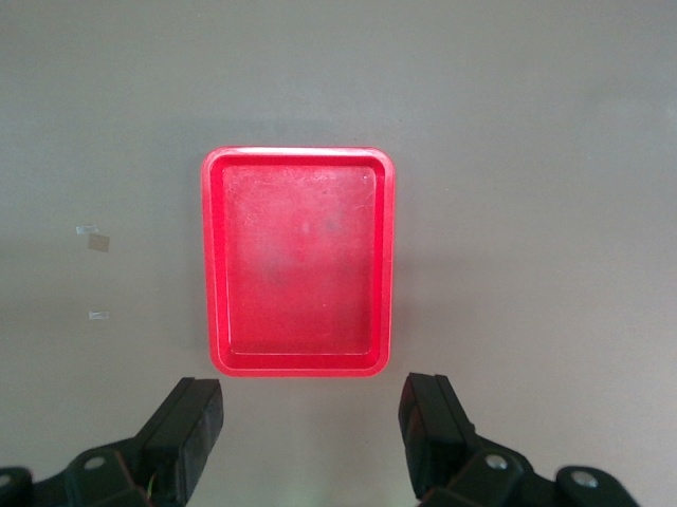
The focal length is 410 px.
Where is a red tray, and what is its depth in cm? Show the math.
Pixel: (297, 217)
Endpoints: (298, 148), (298, 375)
Size in pixels = 375 − 148 = 227 px
True size ≈ 32.9 cm
Distance = focal length × true size / size in pixels = 410 × 32.9 / 227 = 59.4 cm
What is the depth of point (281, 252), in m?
0.603
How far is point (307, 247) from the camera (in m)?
0.602
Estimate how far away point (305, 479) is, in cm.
67.3
